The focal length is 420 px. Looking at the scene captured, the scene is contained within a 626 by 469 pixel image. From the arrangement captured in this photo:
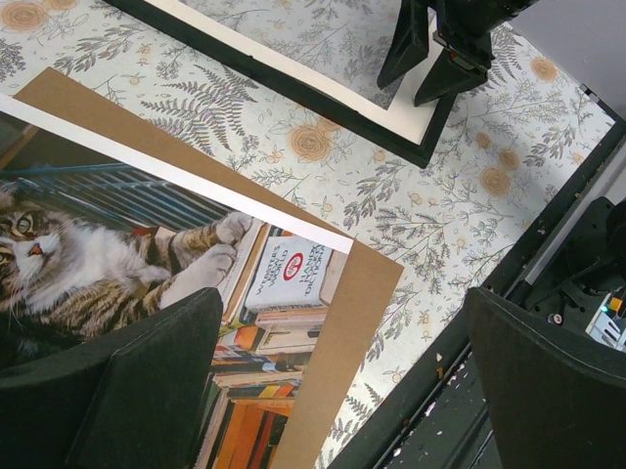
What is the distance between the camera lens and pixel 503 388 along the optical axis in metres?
0.11

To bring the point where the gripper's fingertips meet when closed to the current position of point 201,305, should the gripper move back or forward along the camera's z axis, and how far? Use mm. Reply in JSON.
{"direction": "back", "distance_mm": 19}

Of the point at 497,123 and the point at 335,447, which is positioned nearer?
the point at 335,447

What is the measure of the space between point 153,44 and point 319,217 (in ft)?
0.85

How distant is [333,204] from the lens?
1.417ft

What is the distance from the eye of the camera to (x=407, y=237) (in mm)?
432

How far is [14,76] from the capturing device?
1.399 feet

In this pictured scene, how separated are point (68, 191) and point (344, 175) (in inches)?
10.13

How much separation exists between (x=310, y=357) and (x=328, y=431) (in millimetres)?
63

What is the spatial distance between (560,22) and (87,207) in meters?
0.66

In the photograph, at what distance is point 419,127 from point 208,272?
281 mm

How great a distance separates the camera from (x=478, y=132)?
499 millimetres

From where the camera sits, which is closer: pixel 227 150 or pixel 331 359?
pixel 331 359

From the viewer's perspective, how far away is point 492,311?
118 millimetres

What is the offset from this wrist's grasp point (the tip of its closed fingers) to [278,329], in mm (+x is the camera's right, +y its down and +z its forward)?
(-42, 64, 229)

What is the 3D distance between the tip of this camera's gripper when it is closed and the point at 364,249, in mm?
272

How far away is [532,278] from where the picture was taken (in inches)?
17.12

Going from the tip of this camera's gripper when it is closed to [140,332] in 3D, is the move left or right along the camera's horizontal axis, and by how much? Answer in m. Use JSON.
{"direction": "left", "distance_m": 0.052}

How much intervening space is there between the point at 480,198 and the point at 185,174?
317mm

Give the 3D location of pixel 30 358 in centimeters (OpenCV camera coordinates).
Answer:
(-21.7, 9.6, 34.2)

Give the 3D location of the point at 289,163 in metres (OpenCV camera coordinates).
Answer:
(-0.024, -0.073, 0.441)

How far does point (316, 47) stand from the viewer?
502mm

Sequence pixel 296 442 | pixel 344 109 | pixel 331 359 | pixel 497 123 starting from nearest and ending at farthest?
1. pixel 296 442
2. pixel 331 359
3. pixel 344 109
4. pixel 497 123

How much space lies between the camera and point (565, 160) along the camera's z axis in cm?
50.6

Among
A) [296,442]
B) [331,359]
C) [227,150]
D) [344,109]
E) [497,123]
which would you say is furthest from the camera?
[497,123]

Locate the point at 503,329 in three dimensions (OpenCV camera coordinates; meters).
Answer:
(0.052, 0.026, 0.109)

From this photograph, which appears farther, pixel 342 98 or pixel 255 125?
pixel 342 98
